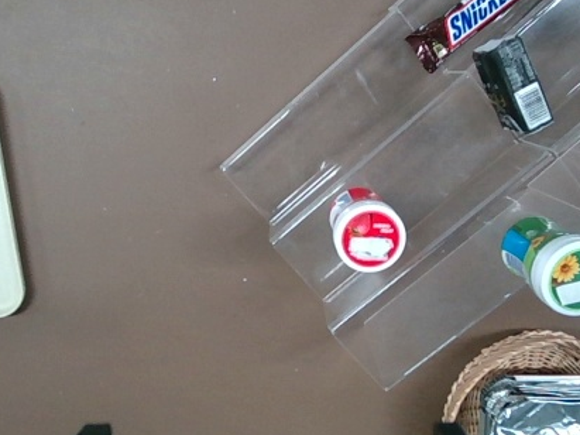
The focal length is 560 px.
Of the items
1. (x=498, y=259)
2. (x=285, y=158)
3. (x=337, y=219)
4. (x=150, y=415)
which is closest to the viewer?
(x=337, y=219)

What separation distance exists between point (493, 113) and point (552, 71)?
0.066 metres

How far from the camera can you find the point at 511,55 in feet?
1.345

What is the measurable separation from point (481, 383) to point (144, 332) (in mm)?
371

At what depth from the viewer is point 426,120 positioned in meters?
0.552

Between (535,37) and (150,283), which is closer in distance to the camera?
(535,37)

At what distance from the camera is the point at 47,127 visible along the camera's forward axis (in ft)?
1.824

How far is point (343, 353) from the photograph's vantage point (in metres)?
0.613

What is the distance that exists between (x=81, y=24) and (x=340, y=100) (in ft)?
0.821

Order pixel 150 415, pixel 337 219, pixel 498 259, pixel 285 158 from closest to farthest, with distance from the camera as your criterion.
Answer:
pixel 337 219
pixel 498 259
pixel 285 158
pixel 150 415

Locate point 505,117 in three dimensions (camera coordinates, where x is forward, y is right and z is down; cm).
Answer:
(45.8, 17.8, -8.2)

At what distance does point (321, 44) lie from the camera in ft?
1.759

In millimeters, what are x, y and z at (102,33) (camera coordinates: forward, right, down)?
(534, -173, -170)

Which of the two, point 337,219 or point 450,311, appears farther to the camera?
point 450,311

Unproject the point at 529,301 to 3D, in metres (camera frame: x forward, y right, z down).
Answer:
(0.602, 0.263, 0.092)

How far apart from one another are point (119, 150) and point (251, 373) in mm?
275

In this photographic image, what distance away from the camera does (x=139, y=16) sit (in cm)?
53.0

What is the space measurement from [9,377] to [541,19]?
656 millimetres

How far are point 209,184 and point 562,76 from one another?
361 millimetres

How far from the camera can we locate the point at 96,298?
1.960ft

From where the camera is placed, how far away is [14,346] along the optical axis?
0.612m

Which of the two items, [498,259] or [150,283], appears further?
[150,283]

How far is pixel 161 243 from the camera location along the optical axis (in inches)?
22.92
